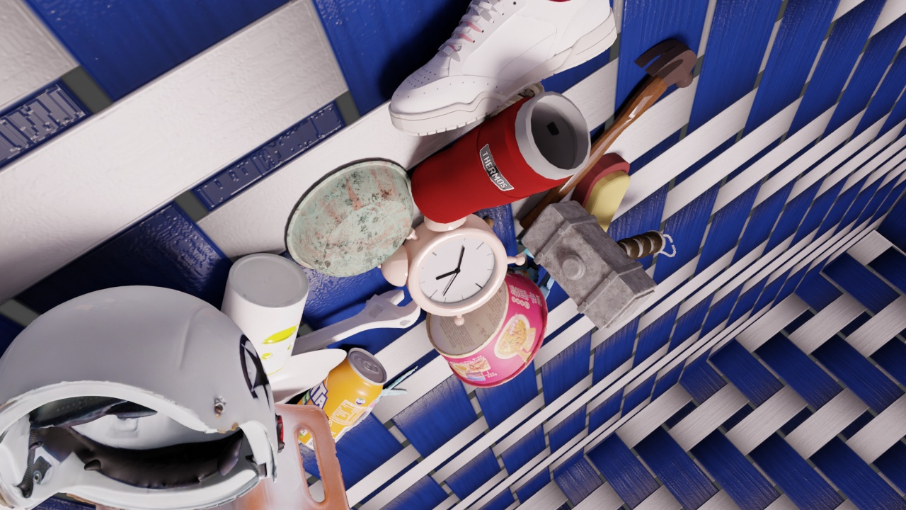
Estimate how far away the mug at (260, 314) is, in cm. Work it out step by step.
Edges: (269, 253), (270, 375)
True size parallel to the image plane: about 12.7 cm
Apparent size = sqrt((270 - 269)^2 + (375 - 253)^2) = 122 px
Focal length: about 650 px
Distance = focal length * true size / apparent size = 650 * 12.7 / 122 = 67.7 cm
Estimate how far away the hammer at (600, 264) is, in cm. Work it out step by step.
Edges: (542, 211), (647, 300)
True size parallel to the image plane: about 20.8 cm
Apparent size = sqrt((647 - 542)^2 + (300 - 211)^2) = 138 px
Distance = focal length * true size / apparent size = 650 * 20.8 / 138 = 98.0 cm
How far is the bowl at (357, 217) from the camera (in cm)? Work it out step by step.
Edges: (287, 221), (413, 221)
True size parallel to the image plane: about 13.7 cm
Apparent size = 413 - 287 = 126 px
Distance = focal length * true size / apparent size = 650 * 13.7 / 126 = 70.7 cm
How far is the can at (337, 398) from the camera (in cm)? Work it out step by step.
Edges: (299, 441), (380, 362)
True size parallel to the image plane: about 15.9 cm
Apparent size = sqrt((380 - 299)^2 + (441 - 362)^2) = 113 px
Distance = focal length * true size / apparent size = 650 * 15.9 / 113 = 91.5 cm
